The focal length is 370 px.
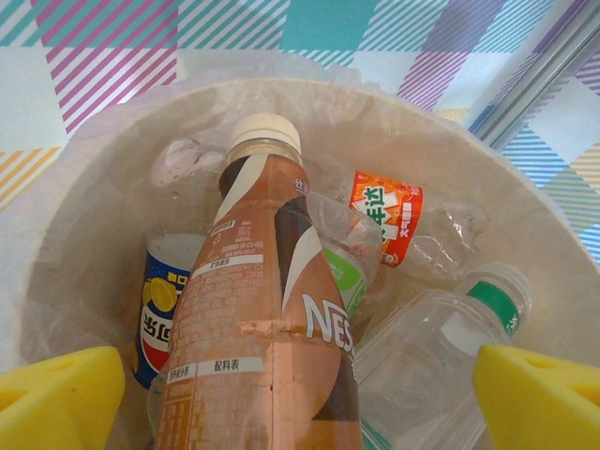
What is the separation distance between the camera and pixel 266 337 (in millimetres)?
86

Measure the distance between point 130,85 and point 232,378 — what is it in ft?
0.91

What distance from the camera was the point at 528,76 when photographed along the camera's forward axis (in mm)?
528

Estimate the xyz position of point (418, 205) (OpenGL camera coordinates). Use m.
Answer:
(0.071, 0.012, -0.211)

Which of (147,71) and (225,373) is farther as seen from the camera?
(147,71)

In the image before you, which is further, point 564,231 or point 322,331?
point 564,231

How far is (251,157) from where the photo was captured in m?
0.14

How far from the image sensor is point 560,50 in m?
0.49

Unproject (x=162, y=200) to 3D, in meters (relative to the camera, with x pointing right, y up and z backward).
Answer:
(-0.066, 0.013, -0.184)

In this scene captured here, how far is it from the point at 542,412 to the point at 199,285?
0.09m

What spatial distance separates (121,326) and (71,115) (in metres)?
0.20

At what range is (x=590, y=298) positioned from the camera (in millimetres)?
192

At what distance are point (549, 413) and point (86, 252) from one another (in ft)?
0.47

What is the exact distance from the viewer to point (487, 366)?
0.288ft

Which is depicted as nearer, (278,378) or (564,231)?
(278,378)

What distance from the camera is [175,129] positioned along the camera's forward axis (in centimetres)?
17.7

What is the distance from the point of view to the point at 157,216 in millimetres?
186
